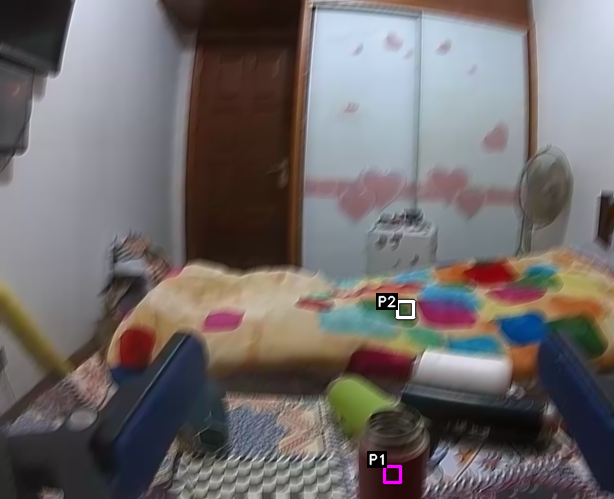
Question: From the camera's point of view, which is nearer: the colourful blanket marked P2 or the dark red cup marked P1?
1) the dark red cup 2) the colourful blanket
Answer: 1) the dark red cup

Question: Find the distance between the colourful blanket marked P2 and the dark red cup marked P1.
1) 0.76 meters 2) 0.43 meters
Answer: 1) 0.76 meters

